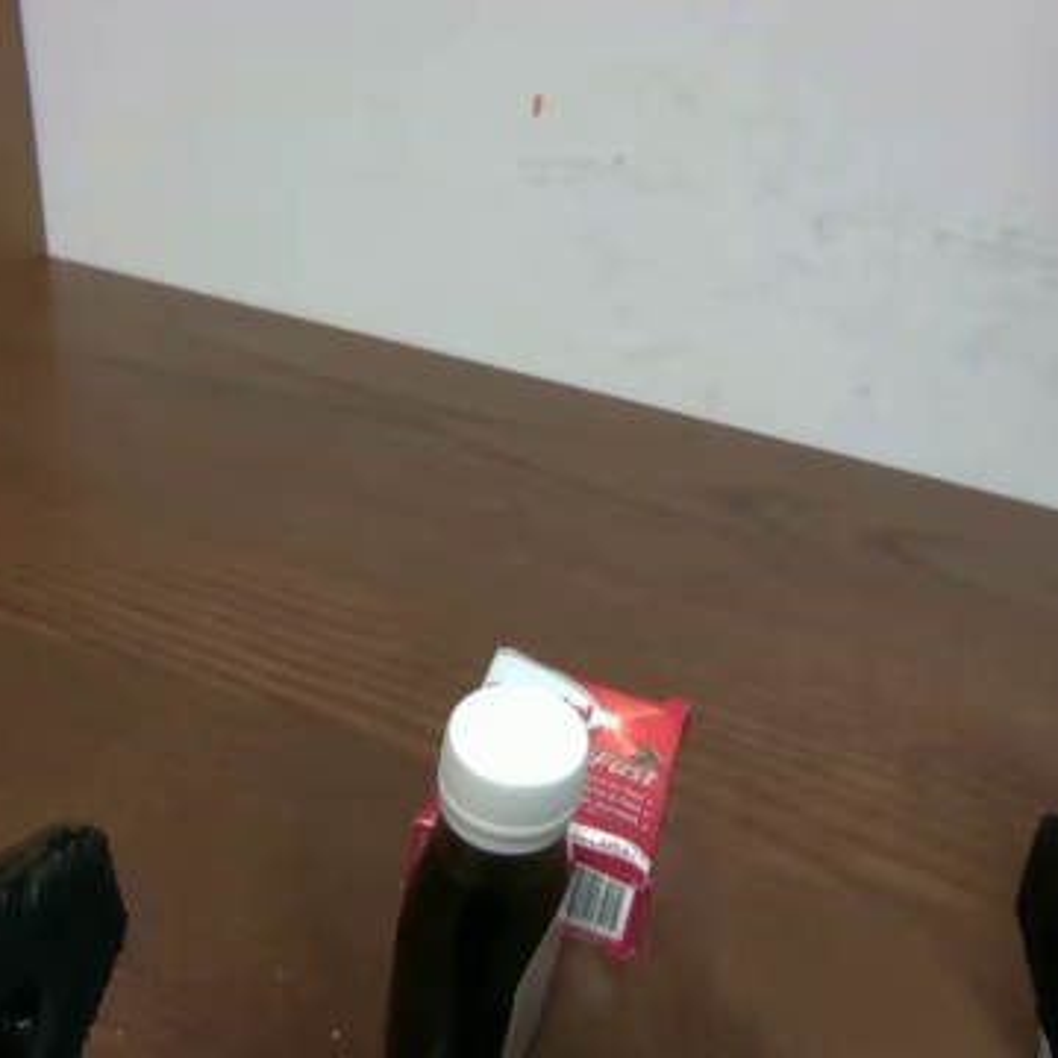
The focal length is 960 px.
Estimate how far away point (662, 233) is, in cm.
58.2
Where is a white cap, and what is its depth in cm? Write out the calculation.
Position in the image: (512, 768)
Endpoints: (502, 853), (520, 690)
Span in pixels = sqrt((520 - 502)^2 + (853 - 690)^2) = 164 px
Actual span ≈ 3.4 cm
Depth = focal length * actual span / span in pixels = 960 * 3.4 / 164 = 19.9 cm
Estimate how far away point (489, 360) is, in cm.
65.4
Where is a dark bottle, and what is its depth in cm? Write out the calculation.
Position in the image: (477, 924)
Endpoints: (419, 866), (564, 889)
Span in pixels = sqrt((564 - 419)^2 + (889 - 866)^2) = 147 px
Actual span ≈ 3.2 cm
Depth = focal length * actual span / span in pixels = 960 * 3.2 / 147 = 20.9 cm
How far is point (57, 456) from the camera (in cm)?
47.5
